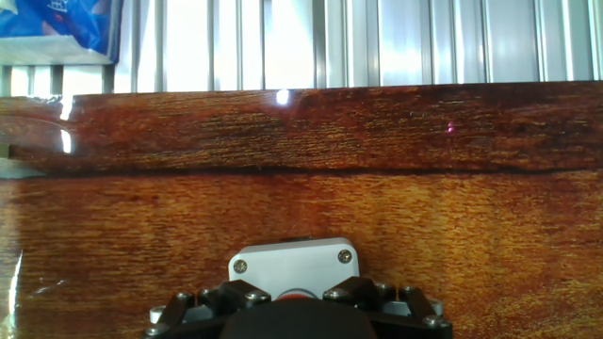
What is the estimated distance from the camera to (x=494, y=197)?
0.997ft

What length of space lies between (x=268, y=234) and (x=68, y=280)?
147 mm

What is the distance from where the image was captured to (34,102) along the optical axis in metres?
0.320

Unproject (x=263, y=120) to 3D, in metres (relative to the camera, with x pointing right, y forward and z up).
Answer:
(-0.030, 0.314, 0.034)

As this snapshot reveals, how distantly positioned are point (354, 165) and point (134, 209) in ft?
0.537

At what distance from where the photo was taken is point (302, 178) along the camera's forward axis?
309mm

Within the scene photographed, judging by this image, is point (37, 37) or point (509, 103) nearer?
point (37, 37)

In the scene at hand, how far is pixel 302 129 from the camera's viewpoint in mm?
312

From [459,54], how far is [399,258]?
15.6cm

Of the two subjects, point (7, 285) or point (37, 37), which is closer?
point (37, 37)

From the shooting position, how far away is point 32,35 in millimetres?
282

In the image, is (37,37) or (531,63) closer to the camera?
(37,37)

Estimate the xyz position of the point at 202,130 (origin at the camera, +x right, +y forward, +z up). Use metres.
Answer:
(-0.075, 0.315, 0.026)

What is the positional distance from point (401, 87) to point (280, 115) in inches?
3.61

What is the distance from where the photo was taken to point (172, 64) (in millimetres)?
321

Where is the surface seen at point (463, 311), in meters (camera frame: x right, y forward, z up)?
(0.111, 0.298, -0.102)

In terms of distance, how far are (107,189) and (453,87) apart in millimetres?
264

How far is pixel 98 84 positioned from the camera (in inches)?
12.65

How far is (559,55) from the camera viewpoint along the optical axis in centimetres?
31.4

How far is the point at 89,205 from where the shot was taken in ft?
1.024

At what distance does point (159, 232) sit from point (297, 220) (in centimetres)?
10.0
